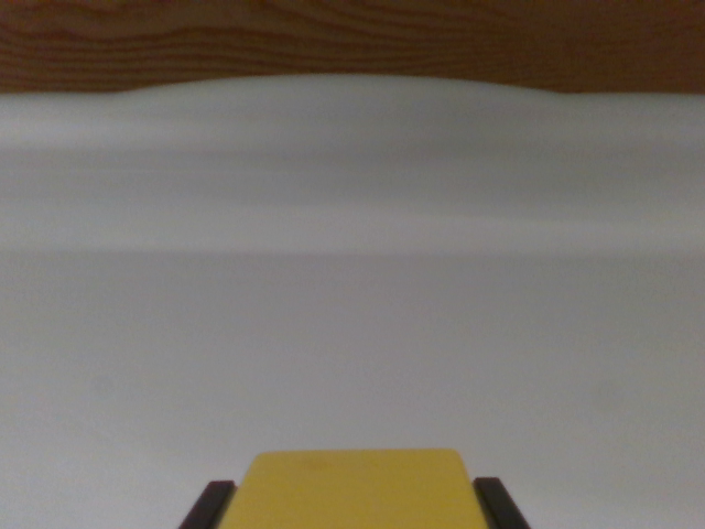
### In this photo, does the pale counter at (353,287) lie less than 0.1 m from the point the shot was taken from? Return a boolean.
False

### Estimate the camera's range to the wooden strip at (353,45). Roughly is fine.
Around 0.33 m.

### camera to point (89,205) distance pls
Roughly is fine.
Around 0.33 m.

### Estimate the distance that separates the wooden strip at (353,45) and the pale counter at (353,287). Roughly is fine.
Around 0.12 m.

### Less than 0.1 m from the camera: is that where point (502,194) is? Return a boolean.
False

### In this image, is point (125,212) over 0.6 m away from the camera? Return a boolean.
False

